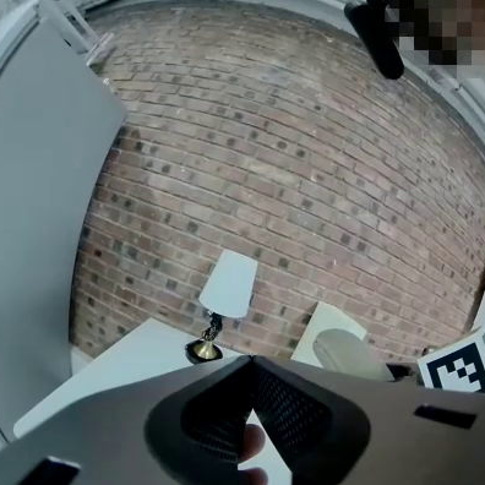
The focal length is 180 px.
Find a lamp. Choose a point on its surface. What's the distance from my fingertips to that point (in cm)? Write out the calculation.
Where the fingertips would meet: at (269, 349), depth ≈ 11.0 cm
Lamp: at (227, 292), depth ≈ 51.9 cm
Forward = object depth − fingertip depth = 51.9 − 11.0 = 40.9 cm
Right of the fingertips ≈ -9.4 cm
Down from the fingertips ≈ 2.5 cm
Straight-line distance = √(forward² + right² + down²) = √(40.9² + (-9.4)² + 2.5²) = 42.0 cm
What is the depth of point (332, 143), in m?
0.642
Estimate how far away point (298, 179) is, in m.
0.655
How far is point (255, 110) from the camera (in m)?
0.614
